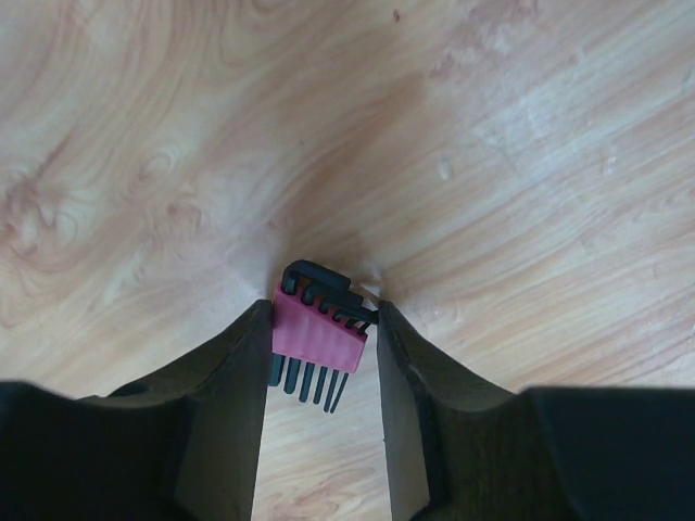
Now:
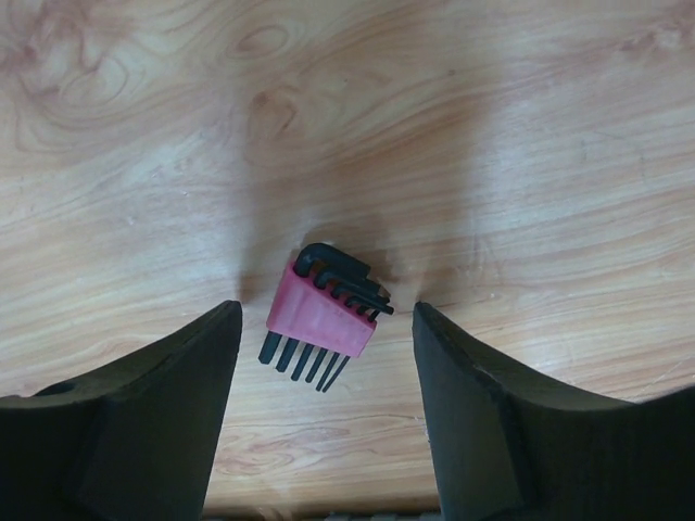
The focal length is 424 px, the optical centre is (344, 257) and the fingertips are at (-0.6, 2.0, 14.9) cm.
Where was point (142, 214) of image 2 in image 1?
[128, 320]
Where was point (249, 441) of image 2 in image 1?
[292, 495]
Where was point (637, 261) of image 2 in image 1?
[558, 245]
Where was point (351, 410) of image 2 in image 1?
[366, 448]
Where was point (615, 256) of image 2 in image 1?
[532, 247]
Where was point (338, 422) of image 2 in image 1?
[360, 462]
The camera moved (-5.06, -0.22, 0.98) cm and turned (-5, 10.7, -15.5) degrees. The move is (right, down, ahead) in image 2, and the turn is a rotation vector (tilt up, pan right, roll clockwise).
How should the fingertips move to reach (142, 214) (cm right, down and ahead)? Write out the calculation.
Match in image 1: (128, 320)
Lens distortion: small
Corrected for the turn = (128, 320) rotated by (5, -10.7, 15.5) degrees = (13, 210)
Shift in x = 13 - 142 = -129 px
Pixels from centre = 13 - 344 = -331 px
Depth = (focal length * move right - pixels from centre * move ahead) / shift = (424 * (-5.06) - (-331) * 0.98) / (-129) = (-2145.44 - (-324.38)) / (-129) = -1821.06 / (-129) = 14.1 cm
Right of the camera = (x - centre x) * depth / focal length = (142 - 344) * 14.1 / 424 = -6.7 cm
Down from the camera = (y - centre y) * depth / focal length = (214 - 257) * 14.1 / 424 = -1.4 cm
Offset = (right, down, depth) - fingertips = (-6.7, -1.4, 14.1) - (-0.6, 2.0, 14.9) = (-6.1, -3.4, -0.8) cm
Between the fingers? no
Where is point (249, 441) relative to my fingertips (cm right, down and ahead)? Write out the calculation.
Match in image 1: (292, 495)
Lens distortion: small
Corrected for the turn = (292, 495) rotated by (5, -10.7, 15.5) degrees = (155, 427)
Shift in x = 155 - 249 = -94 px
Pixels from centre = 155 - 344 = -189 px
Depth = (focal length * move right - pixels from centre * move ahead) / shift = (424 * (-5.06) - (-189) * 0.98) / (-94) = (-2145.44 - (-185.22)) / (-94) = -1960.22 / (-94) = 20.9 cm
Right of the camera = (x - centre x) * depth / focal length = (249 - 344) * 20.9 / 424 = -4.7 cm
Down from the camera = (y - centre y) * depth / focal length = (441 - 257) * 20.9 / 424 = 9.1 cm
Offset = (right, down, depth) - fingertips = (-4.7, 9.1, 20.9) - (-0.6, 2.0, 14.9) = (-4.1, 7.1, 6.0) cm
Between the fingers? no
